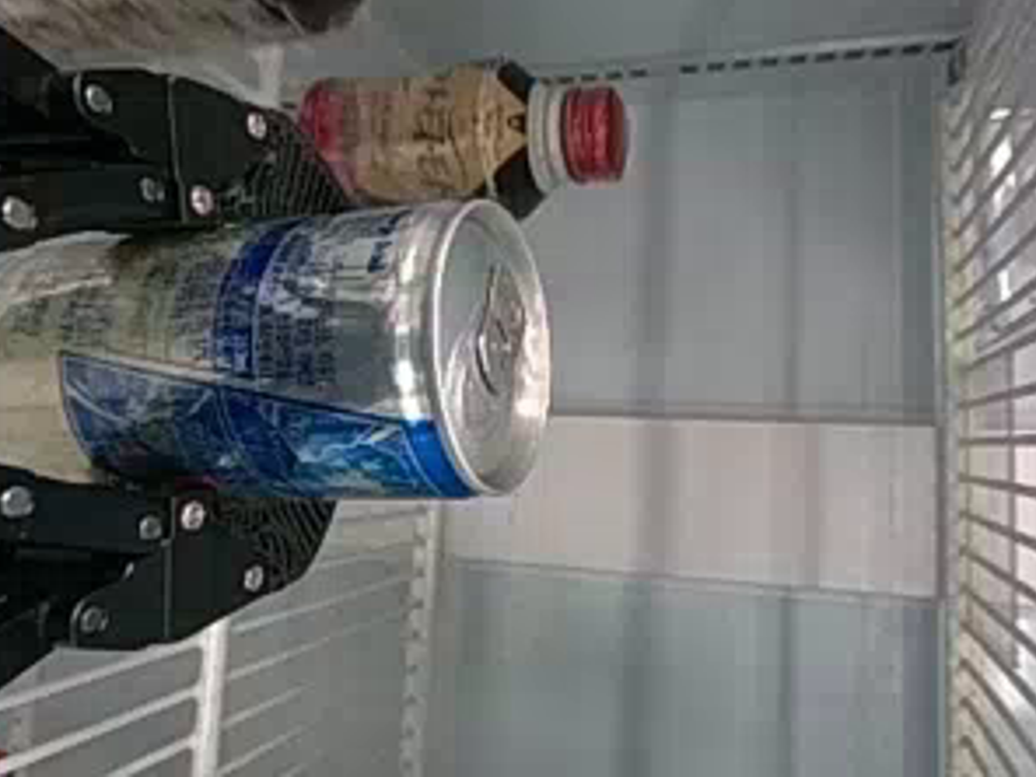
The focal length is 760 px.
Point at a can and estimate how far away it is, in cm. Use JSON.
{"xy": [288, 358], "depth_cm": 12.0}
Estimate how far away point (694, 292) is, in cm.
43.3
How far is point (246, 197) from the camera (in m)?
0.14
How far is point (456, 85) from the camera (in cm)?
28.9
